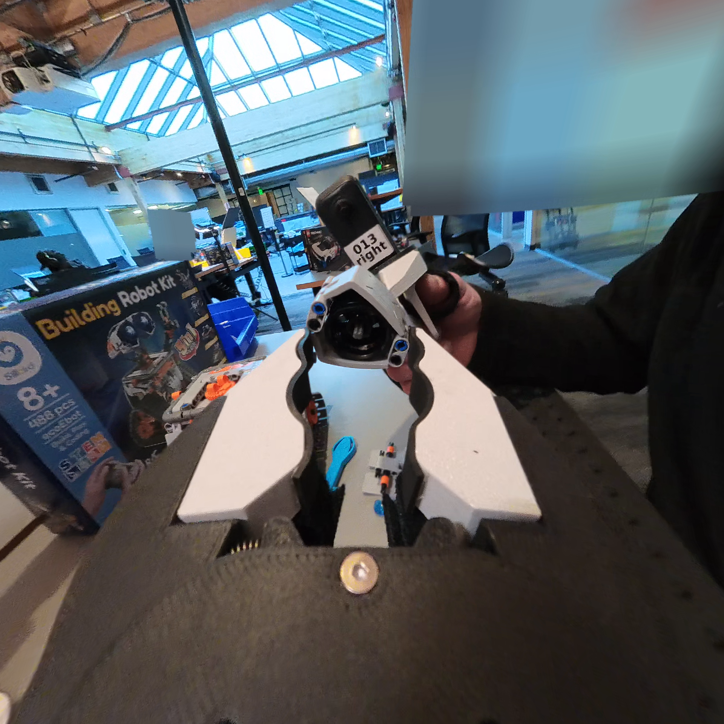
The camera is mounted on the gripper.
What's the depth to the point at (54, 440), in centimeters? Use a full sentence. The depth of the point at (54, 440) is 28.5 centimeters.
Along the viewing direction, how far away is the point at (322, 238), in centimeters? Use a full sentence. Measured from the camera, the point at (322, 238) is 185.5 centimeters away.
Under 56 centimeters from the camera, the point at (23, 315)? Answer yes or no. Yes.
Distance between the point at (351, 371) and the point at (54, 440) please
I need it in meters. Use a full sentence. A straight line from the point at (351, 371) to the point at (54, 440) would be 0.359 meters long.
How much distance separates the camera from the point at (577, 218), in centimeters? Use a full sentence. Seen from the camera, the point at (577, 218) lies at a depth of 356.7 centimeters.
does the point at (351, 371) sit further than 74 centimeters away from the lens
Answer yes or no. No.
